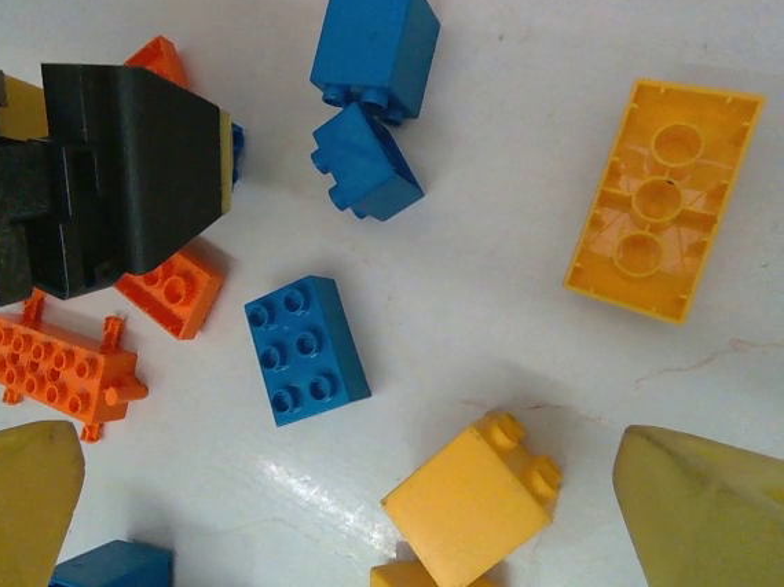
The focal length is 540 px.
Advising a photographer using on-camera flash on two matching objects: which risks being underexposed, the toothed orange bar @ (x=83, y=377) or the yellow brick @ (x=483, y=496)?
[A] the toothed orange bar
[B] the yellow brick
A
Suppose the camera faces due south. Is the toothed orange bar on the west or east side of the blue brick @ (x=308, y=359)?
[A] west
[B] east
B
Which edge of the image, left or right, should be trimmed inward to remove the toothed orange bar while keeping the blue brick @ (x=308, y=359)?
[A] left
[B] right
A
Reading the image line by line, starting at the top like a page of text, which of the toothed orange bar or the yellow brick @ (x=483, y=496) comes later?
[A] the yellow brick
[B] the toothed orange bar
A
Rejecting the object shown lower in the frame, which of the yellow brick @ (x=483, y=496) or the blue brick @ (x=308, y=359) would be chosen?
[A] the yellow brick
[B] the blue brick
B
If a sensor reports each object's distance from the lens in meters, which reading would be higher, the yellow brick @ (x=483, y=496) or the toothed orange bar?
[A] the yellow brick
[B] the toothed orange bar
B
